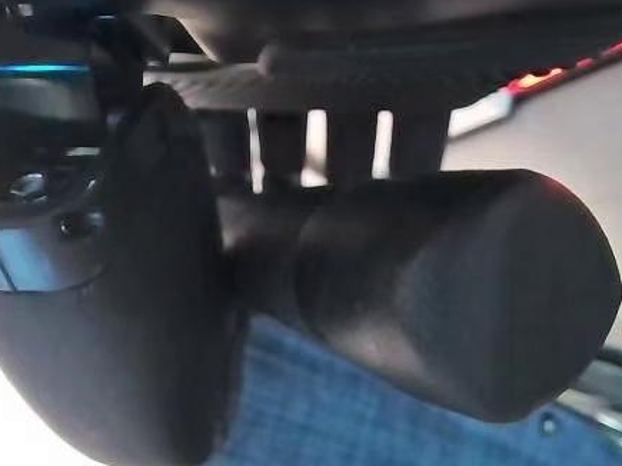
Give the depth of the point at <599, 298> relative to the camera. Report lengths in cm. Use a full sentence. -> In this image, the depth of the point at <599, 298> is roughly 7.2cm.
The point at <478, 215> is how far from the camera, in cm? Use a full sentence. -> From where the picture was taken, the point at <478, 215> is about 6.2cm away.
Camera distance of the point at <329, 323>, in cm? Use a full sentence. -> Looking through the camera, the point at <329, 323> is about 7.2cm away.
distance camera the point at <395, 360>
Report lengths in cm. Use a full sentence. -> The point at <395, 360> sits 6.4cm from the camera.
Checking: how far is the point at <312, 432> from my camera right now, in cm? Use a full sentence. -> The z-distance from the camera to the point at <312, 432> is 17.8cm.
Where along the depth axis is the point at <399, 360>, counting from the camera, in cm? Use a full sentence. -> The distance between the lens and the point at <399, 360> is 6.3cm.
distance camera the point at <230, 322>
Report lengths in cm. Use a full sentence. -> In this image, the depth of the point at <230, 322> is roughly 8.3cm.
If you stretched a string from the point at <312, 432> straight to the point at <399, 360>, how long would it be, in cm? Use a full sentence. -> As the crow flies, the point at <312, 432> to the point at <399, 360> is 13.2cm.
